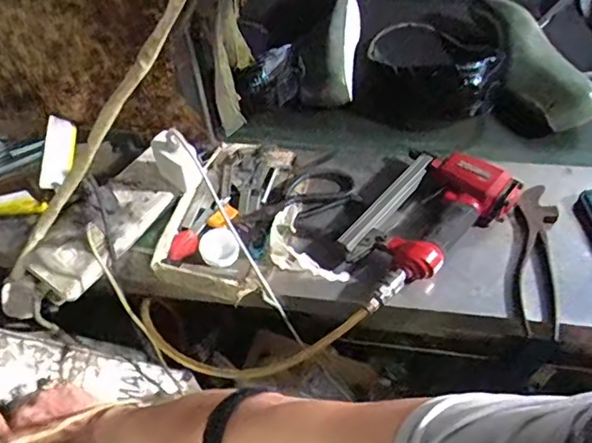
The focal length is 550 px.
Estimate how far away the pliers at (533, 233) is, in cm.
64.8
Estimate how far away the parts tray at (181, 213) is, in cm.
67.7
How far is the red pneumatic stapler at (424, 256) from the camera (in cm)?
66.4
